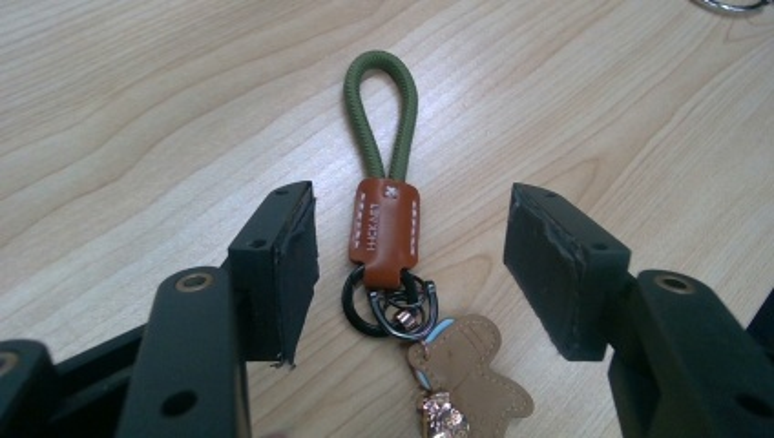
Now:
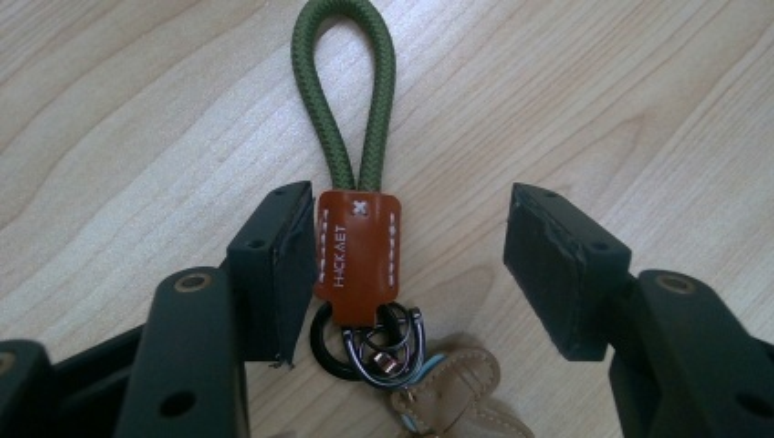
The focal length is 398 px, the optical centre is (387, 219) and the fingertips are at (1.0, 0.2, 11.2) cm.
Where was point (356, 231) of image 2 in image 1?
[388, 208]
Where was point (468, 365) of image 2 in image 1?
[474, 330]
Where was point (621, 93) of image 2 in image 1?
[581, 141]
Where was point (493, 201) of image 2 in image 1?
[491, 206]
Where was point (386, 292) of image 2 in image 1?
[408, 260]
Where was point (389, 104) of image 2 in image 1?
[413, 127]
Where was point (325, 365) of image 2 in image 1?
[354, 322]
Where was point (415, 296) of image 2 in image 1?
[428, 274]
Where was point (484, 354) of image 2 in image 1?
[487, 322]
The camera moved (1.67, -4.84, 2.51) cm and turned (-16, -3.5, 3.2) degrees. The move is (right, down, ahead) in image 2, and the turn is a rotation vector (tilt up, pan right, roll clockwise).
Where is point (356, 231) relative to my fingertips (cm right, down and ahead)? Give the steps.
Match in image 1: (388, 208)
Lens distortion: small
Without the rotation = (388, 208) rotated by (16, 3.5, -3.2) degrees = (409, 92)
Disparity in y = 92 - 231 = -139 px
Pixels from centre = 92 - 219 = -127 px
Depth = (focal length × move down - pixels from centre × move ahead) / disparity = (398 × (-4.84) - (-127) × 2.51) / (-139) = (-1926.32 - (-318.77)) / (-139) = -1607.55 / (-139) = 11.6 cm
Right of the camera = (x - centre x) × depth / focal length = (356 - 387) × 11.6 / 398 = -0.9 cm
Down from the camera = (y - centre y) × depth / focal length = (231 - 219) × 11.6 / 398 = 0.3 cm
From the fingertips = (right, down, depth) - fingertips = (-0.9, 0.3, 11.6) - (1.0, 0.2, 11.2) = (-1.9, 0.1, 0.4) cm
Between the fingers? yes
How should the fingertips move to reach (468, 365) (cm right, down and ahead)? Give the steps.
Match in image 1: (474, 330)
Lens distortion: small
Without the rotation = (474, 330) rotated by (16, 3.5, -3.2) degrees = (499, 211)
Disparity in y = 211 - 365 = -154 px
Pixels from centre = 211 - 219 = -8 px
Depth = (focal length × move down - pixels from centre × move ahead) / disparity = (398 × (-4.84) - (-8) × 2.51) / (-154) = (-1926.32 - (-20.08)) / (-154) = -1906.24 / (-154) = 12.4 cm
Right of the camera = (x - centre x) × depth / focal length = (468 - 387) × 12.4 / 398 = 2.5 cm
Down from the camera = (y - centre y) × depth / focal length = (365 - 219) × 12.4 / 398 = 4.5 cm
From the fingertips = (right, down, depth) - fingertips = (2.5, 4.5, 12.4) - (1.0, 0.2, 11.2) = (1.5, 4.3, 1.2) cm
Between the fingers? no
